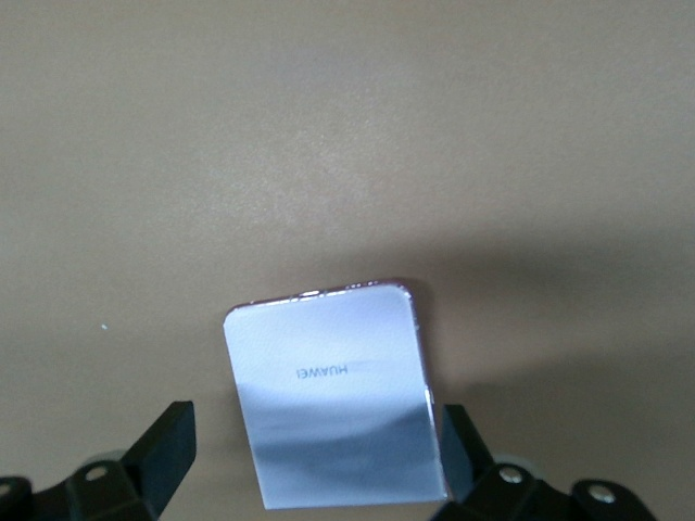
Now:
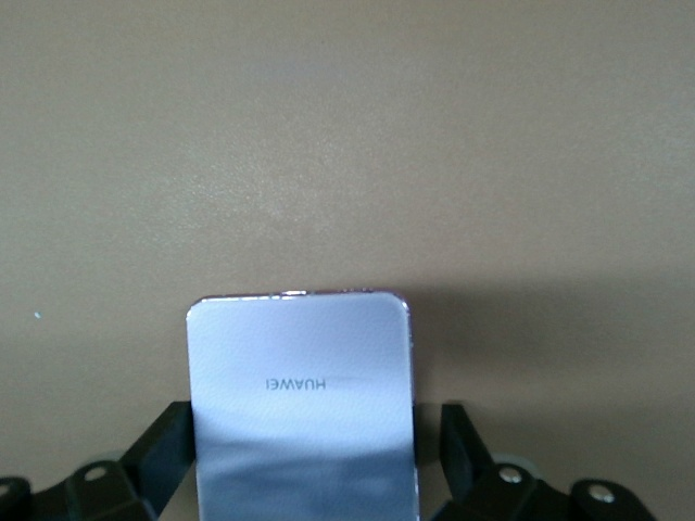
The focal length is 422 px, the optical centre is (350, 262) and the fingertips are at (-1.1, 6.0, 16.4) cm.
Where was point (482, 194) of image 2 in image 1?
[476, 185]
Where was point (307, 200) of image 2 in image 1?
[317, 206]
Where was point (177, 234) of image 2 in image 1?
[209, 248]
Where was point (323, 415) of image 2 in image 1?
[348, 395]
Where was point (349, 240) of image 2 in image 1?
[358, 239]
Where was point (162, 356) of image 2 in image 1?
[209, 353]
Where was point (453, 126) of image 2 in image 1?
[443, 124]
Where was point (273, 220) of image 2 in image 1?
[289, 228]
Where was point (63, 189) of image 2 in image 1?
[109, 218]
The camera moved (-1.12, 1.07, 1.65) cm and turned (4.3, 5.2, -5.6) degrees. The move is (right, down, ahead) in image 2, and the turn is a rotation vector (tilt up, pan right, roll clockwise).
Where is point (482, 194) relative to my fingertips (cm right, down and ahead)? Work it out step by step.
Same point in image 1: (476, 185)
Lens distortion: small
Corrected for the turn = (476, 185) rotated by (-4.3, -5.2, 5.6) degrees = (439, 229)
Shift in x = 439 - 482 = -43 px
Pixels from centre = 439 - 350 = 89 px
Depth = (focal length · move right - pixels from centre · move ahead) / shift = (422 · (-1.12) - 89 · 1.65) / (-43) = (-472.64 - 146.85) / (-43) = -619.49 / (-43) = 14.4 cm
Right of the camera = (x - centre x) · depth / focal length = (482 - 350) · 14.4 / 422 = 4.5 cm
Down from the camera = (y - centre y) · depth / focal length = (194 - 262) · 14.4 / 422 = -2.3 cm
Offset = (right, down, depth) - fingertips = (4.5, -2.3, 14.4) - (-1.1, 6.0, 16.4) = (5.6, -8.3, -2.0) cm
Between the fingers? no
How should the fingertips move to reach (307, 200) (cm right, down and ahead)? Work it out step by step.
Same point in image 1: (317, 206)
Lens distortion: small
Corrected for the turn = (317, 206) rotated by (-4.3, -5.2, 5.6) degrees = (283, 233)
Shift in y = 233 - 200 = 33 px
Pixels from centre = 233 - 262 = -29 px
Depth = (focal length · move down - pixels from centre · move ahead) / shift = (422 · 1.07 - (-29) · 1.65) / 33 = (451.54 - (-47.85)) / 33 = 499.39 / 33 = 15.1 cm
Right of the camera = (x - centre x) · depth / focal length = (307 - 350) · 15.1 / 422 = -1.5 cm
Down from the camera = (y - centre y) · depth / focal length = (200 - 262) · 15.1 / 422 = -2.2 cm
Offset = (right, down, depth) - fingertips = (-1.5, -2.2, 15.1) - (-1.1, 6.0, 16.4) = (-0.4, -8.2, -1.3) cm
Between the fingers? no
